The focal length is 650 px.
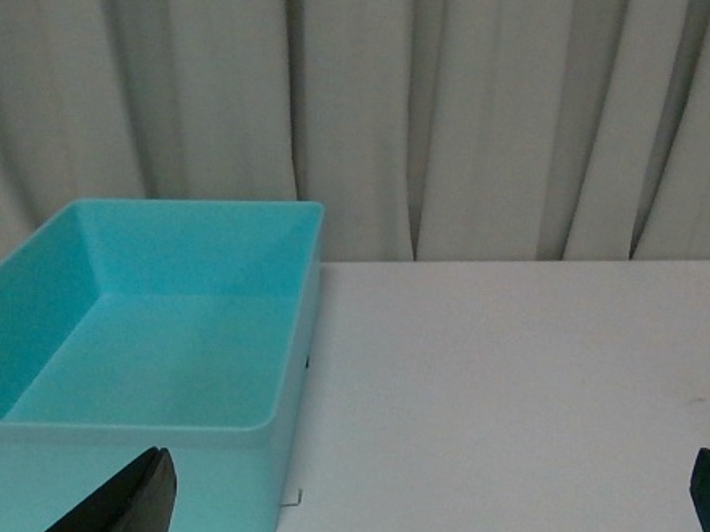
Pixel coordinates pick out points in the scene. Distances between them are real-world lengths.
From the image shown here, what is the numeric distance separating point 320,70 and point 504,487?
383mm

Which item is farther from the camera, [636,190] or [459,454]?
[636,190]

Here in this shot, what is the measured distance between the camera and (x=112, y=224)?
613 millimetres

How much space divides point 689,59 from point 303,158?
36.7cm

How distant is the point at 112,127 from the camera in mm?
598

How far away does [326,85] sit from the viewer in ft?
1.946

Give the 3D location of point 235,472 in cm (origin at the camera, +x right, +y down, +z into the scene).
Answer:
(-6.4, 11.2, 34.3)

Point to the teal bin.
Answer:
[91,451]

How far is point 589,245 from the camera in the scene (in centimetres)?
67.3

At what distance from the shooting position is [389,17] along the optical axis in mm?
561

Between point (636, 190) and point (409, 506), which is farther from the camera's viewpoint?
point (636, 190)

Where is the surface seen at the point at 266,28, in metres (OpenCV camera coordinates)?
(-0.074, -0.200, 0.563)

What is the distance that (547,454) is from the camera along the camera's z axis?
44.6 centimetres

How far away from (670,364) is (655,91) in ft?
0.812

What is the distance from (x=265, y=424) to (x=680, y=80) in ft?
1.698

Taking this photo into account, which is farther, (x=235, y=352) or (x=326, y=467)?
(x=235, y=352)

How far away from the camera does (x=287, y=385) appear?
39.0cm

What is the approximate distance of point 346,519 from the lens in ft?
1.297
